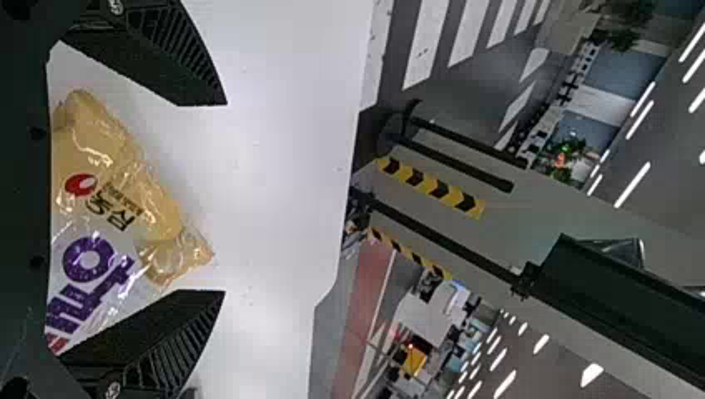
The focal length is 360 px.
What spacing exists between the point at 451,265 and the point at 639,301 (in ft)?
4.448

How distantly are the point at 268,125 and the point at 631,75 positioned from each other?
15.551 m

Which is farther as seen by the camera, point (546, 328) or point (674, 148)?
point (674, 148)

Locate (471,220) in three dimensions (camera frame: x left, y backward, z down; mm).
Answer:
(-792, -2407, 150)

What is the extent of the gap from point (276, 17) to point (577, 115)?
51.420 ft

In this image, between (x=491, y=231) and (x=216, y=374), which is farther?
(x=491, y=231)

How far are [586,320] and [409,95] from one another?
1754 mm

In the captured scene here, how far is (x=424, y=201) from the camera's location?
256.1 cm

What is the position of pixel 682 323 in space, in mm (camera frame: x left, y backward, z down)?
(-1154, -1253, 440)

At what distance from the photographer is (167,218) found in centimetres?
30.4

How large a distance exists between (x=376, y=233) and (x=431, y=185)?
0.705 meters

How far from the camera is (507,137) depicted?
26.196 ft

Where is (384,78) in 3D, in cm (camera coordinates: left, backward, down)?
(-19.0, -212.6, -70.2)

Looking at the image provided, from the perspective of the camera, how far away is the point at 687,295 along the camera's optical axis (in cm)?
124.4

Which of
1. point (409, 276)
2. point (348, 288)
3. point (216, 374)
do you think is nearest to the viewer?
point (216, 374)

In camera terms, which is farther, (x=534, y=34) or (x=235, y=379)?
(x=534, y=34)

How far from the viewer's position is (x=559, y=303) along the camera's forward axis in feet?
4.516

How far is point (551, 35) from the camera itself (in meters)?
5.447

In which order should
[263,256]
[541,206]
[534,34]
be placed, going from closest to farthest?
[263,256], [541,206], [534,34]

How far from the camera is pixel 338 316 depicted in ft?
11.821

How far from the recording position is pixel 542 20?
5.167 metres

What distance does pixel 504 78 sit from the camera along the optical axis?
4.883 m

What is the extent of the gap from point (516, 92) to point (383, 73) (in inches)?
197.02
